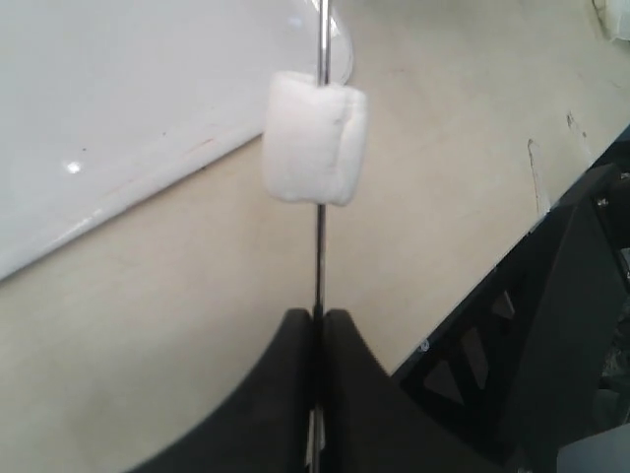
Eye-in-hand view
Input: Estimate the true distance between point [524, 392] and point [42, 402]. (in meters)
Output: 0.334 m
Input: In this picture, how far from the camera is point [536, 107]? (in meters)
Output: 0.397 m
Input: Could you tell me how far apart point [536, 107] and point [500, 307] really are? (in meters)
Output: 0.164 m
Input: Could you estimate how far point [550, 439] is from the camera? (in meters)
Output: 0.374 m
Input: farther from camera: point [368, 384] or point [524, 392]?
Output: point [524, 392]
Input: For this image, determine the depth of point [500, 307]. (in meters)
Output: 0.383 m
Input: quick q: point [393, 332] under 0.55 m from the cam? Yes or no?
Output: yes
